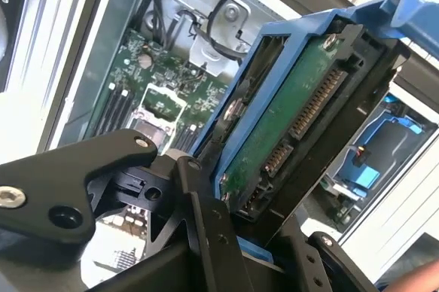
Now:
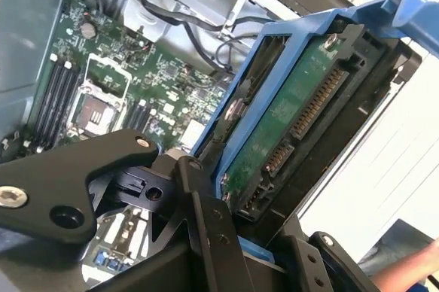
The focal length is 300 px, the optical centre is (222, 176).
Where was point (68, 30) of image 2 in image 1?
[125, 60]
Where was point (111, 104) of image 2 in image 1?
[161, 128]
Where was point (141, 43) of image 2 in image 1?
[193, 72]
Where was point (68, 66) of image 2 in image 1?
[125, 94]
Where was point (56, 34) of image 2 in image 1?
[113, 64]
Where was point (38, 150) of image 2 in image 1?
hidden
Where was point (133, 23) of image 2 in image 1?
[198, 60]
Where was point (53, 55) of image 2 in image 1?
[111, 84]
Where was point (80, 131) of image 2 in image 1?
hidden
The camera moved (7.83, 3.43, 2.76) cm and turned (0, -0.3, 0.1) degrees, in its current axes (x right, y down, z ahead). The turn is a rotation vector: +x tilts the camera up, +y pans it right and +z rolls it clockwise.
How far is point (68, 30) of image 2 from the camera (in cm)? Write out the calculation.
Match in image 1: (125, 60)
Lens distortion: small
With the camera's turn undone = (125, 60) rotated by (0, 0.3, -0.1) degrees = (127, 60)
Parallax in x = 127 - 68 = 59 px
Pixels from centre = 127 - 222 = -95 px
Depth = (focal length * move right - pixels from centre * move ahead) / parallax = (300 * 7.83 - (-95) * 2.76) / 59 = (2349 - (-262.2)) / 59 = 2611.2 / 59 = 44.3 cm
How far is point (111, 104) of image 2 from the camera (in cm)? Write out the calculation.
Match in image 1: (161, 128)
Lens distortion: small
With the camera's turn undone = (161, 128) rotated by (0, 0.3, -0.1) degrees = (163, 128)
Parallax in x = 163 - 111 = 52 px
Pixels from centre = 163 - 222 = -59 px
Depth = (focal length * move right - pixels from centre * move ahead) / parallax = (300 * 7.83 - (-59) * 2.76) / 52 = (2349 - (-162.84)) / 52 = 2511.84 / 52 = 48.3 cm
